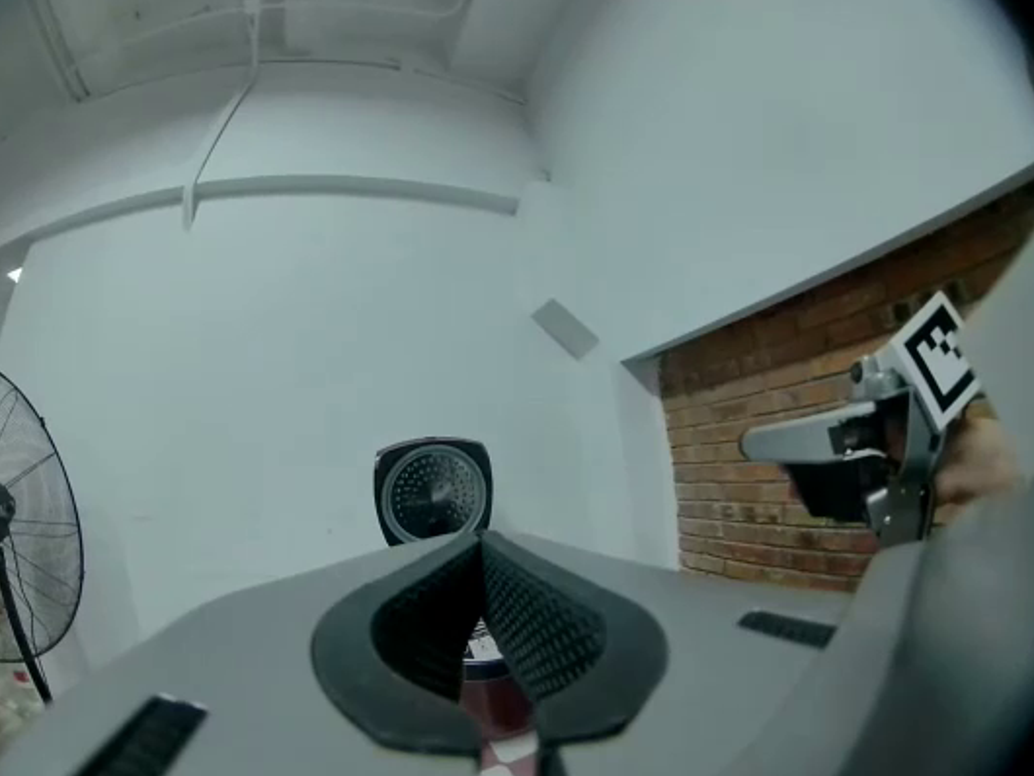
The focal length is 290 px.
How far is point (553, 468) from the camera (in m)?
0.921
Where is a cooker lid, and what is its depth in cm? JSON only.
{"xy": [434, 488], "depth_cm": 62.1}
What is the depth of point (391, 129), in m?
0.921
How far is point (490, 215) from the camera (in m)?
1.055
